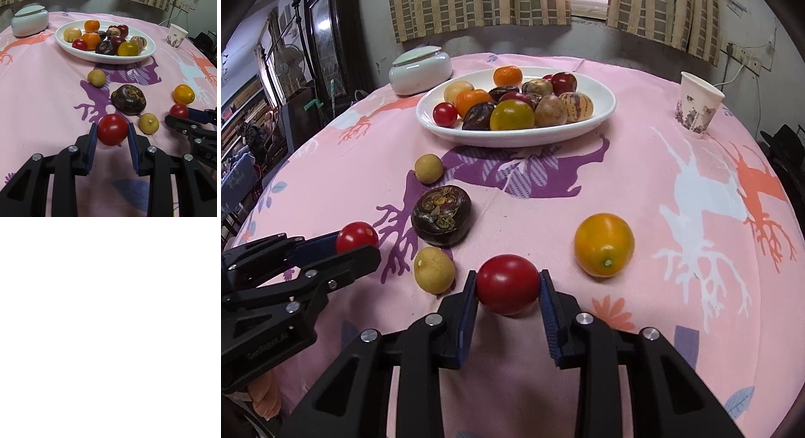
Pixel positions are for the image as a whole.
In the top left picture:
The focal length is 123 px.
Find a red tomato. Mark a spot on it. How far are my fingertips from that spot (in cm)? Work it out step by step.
Where the fingertips would meet: at (111, 126), depth ≈ 13.1 cm
Red tomato: at (112, 129), depth ≈ 10.7 cm
Forward = object depth - fingertip depth = 10.7 - 13.1 = -2.4 cm
Right of the fingertips ≈ 0.1 cm
Down from the fingertips ≈ -0.4 cm
Distance = √(forward² + right² + down²) = √((-2.4)² + 0.1² + (-0.4)²) = 2.4 cm
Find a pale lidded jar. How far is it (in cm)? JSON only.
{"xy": [30, 21], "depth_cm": 25.2}
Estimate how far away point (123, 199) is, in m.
0.092
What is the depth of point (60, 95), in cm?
16.6
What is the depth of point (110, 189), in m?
0.099
